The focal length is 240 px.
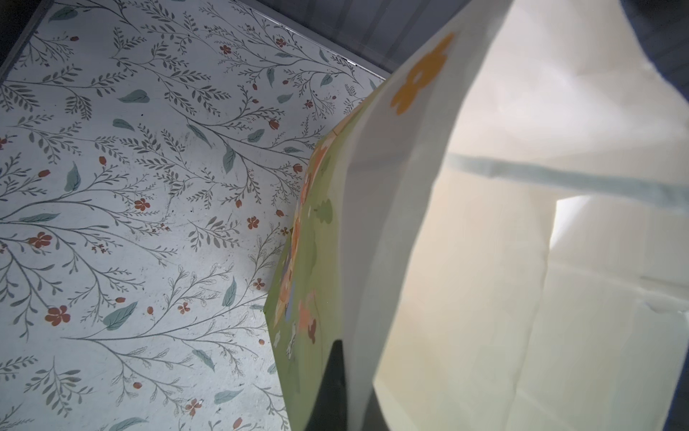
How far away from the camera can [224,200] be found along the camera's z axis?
0.332m

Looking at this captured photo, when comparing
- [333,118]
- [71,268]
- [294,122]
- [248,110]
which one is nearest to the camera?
[71,268]

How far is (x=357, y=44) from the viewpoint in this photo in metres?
0.487

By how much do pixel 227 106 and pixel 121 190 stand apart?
0.557 feet

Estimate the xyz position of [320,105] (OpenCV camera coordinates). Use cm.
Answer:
(-4.1, -18.0, 42.2)

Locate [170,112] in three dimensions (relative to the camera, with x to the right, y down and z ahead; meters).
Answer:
(-0.235, -0.130, 0.326)

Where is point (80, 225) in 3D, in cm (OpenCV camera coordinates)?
(-29.3, 1.0, 26.8)

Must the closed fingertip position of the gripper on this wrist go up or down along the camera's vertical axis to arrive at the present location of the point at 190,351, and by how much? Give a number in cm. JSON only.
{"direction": "down", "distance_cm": 9.9}

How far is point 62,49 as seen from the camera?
11.48 inches

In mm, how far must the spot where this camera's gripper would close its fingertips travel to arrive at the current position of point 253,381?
279

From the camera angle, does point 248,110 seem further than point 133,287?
Yes

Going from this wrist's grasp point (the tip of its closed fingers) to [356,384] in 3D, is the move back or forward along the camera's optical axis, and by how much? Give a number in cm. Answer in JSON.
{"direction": "back", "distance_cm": 2.4}

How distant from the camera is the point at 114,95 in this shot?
304 mm

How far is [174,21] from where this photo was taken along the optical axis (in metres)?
0.350

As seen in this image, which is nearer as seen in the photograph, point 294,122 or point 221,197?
point 221,197

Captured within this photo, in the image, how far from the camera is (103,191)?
28.1cm

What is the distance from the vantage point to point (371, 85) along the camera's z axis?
476 mm

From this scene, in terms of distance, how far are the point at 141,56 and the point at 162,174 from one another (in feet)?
0.514

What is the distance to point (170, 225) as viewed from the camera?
0.988ft

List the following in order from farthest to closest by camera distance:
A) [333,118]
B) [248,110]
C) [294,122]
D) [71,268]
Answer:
[333,118]
[294,122]
[248,110]
[71,268]

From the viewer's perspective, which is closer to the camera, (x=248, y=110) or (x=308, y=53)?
(x=248, y=110)

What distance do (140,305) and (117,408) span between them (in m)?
0.096

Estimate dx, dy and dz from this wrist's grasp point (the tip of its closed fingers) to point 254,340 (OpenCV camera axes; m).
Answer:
(-0.116, 0.100, 0.220)

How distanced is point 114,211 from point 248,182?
0.153m

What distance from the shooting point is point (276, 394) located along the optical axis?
0.311 meters

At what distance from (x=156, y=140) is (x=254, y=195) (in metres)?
0.135

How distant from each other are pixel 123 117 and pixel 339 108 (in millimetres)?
307
